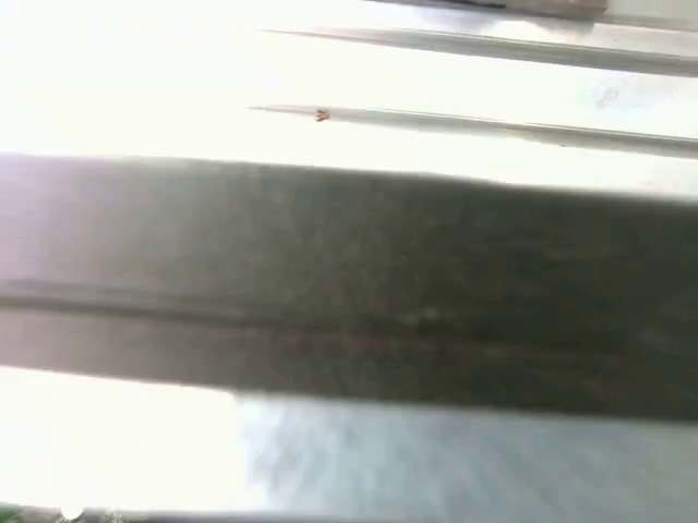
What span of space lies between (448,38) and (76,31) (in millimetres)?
173

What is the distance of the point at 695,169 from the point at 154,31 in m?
0.262

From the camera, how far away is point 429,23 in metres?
0.203

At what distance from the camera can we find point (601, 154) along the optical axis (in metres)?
0.203

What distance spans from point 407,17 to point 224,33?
0.086 m

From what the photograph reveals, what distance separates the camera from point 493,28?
0.204 meters

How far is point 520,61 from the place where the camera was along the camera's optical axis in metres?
0.204

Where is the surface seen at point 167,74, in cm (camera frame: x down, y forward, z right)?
(-8.9, 19.9, -8.3)

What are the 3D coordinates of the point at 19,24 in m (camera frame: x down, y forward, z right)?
(-0.111, 0.197, -0.150)

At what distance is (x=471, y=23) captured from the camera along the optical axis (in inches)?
8.01

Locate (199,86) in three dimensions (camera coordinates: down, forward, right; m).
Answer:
(-0.084, 0.200, -0.068)

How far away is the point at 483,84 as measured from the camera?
8.01 inches

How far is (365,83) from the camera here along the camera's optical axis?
0.664ft

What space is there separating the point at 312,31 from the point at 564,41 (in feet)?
0.395

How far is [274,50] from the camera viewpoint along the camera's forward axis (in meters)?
0.202

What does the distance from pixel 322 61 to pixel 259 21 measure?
35 mm

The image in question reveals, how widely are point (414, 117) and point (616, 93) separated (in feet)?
0.323

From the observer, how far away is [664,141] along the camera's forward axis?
0.204 meters
